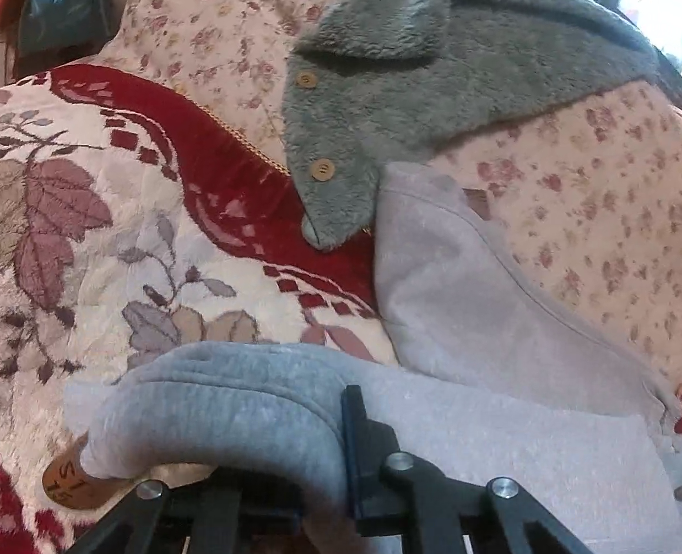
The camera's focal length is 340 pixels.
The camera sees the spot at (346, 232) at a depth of 383 millimeters.
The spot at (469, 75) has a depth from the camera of 345 millimeters.
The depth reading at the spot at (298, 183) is 385 millimeters.
